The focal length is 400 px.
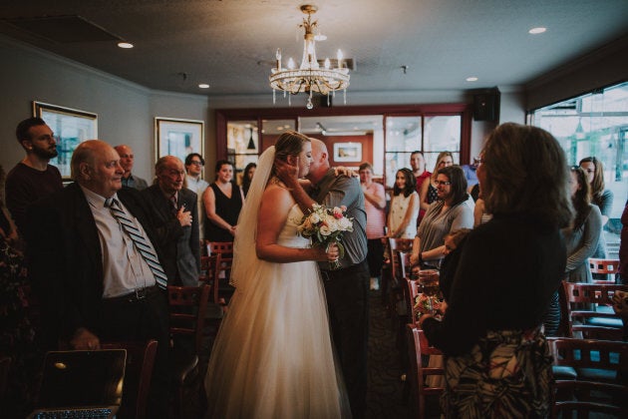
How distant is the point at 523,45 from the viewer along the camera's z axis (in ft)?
16.9

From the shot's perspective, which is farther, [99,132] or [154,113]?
[154,113]

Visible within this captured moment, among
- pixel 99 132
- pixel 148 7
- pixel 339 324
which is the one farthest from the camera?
pixel 99 132

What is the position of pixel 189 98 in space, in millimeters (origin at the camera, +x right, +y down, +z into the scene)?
(-2564, -2296, 8352)

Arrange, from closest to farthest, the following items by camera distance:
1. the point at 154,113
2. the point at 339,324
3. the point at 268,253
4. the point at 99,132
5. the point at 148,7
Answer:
the point at 268,253 → the point at 339,324 → the point at 148,7 → the point at 99,132 → the point at 154,113

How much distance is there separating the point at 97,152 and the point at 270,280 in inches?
44.9

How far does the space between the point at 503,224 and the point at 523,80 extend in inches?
280

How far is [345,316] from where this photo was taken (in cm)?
262

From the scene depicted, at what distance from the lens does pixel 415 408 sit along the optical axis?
6.03ft

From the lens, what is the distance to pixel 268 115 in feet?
28.2

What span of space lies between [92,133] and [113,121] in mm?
652

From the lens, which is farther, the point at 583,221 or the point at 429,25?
the point at 429,25

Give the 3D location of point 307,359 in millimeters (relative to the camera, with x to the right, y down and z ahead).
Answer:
(-37, 862, 2324)

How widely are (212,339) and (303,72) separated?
9.42 ft

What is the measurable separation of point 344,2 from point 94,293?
3277 millimetres

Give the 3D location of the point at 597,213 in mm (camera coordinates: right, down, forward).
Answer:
(2199, 35, 3135)

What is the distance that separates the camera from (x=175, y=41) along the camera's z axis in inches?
193

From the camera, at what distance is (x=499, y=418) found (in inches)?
53.7

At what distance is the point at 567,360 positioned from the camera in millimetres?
1690

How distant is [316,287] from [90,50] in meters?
4.82

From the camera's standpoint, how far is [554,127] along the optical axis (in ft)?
23.1

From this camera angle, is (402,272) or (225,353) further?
(402,272)

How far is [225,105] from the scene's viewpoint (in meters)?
8.59
